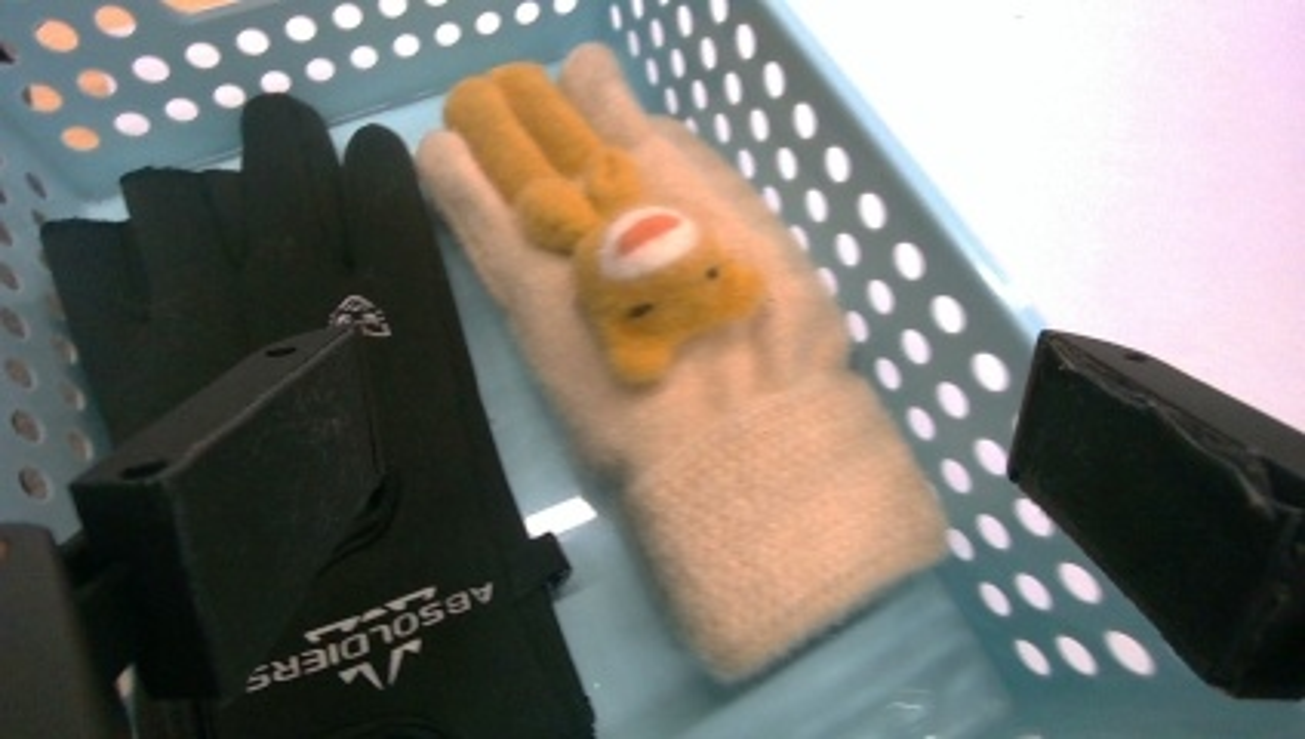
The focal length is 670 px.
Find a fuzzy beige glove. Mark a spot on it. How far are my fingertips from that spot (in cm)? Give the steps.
Where the fingertips would meet: pixel (712, 381), depth ≈ 11.2 cm
Fuzzy beige glove: pixel (786, 515), depth ≈ 15.1 cm
Ahead = object depth - fingertip depth = 15.1 - 11.2 = 3.9 cm
Right of the fingertips ≈ 2.0 cm
Down from the fingertips ≈ 3.1 cm
Straight-line distance = sqrt(ahead^2 + right^2 + down^2) = sqrt(3.9^2 + 2.0^2 + 3.1^2) = 5.4 cm
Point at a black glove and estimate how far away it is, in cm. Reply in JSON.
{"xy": [278, 250], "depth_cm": 17.7}
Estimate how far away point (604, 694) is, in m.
0.17
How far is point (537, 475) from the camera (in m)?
0.19
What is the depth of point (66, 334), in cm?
18.3
